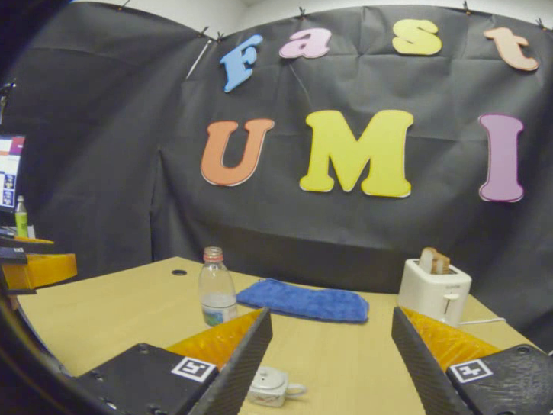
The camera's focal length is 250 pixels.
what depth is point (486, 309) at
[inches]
The depth is 19.8 inches.
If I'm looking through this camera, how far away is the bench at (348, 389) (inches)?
I'd say 11.2 inches.
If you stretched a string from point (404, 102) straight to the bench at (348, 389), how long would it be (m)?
About 0.916 metres, straight-line.
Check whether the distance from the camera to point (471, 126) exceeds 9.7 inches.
Yes.
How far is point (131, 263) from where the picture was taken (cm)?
Looks like 111.5 centimetres.
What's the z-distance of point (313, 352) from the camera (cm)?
Point (313, 352) sits about 41.2 centimetres away.
